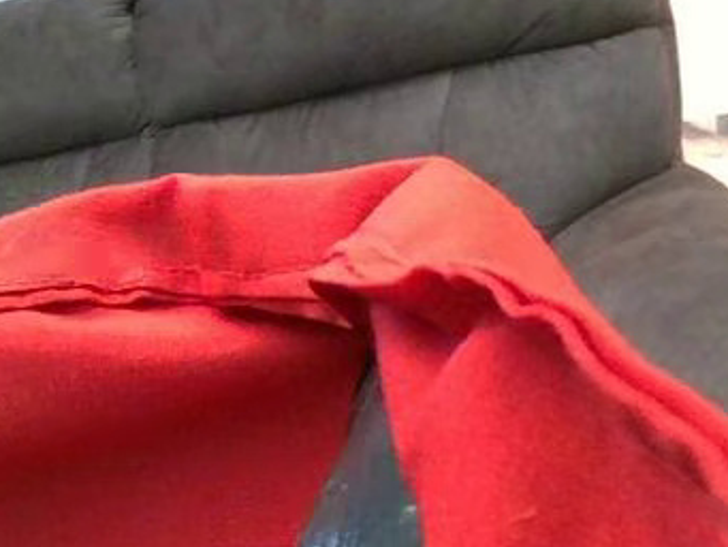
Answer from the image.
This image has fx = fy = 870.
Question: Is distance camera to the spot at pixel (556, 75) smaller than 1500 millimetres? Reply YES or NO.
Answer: YES

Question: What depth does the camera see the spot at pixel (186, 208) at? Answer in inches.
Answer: Looks like 3.8 inches.

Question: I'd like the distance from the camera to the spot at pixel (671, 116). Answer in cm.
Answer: Roughly 105.7 centimetres from the viewpoint.

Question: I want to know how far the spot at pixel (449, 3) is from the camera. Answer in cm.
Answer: About 103.8 centimetres.

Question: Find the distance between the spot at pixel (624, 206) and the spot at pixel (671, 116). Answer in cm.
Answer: Roughly 14.5 centimetres.

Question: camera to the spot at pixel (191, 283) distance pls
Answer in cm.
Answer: The spot at pixel (191, 283) sits about 9.4 centimetres away.

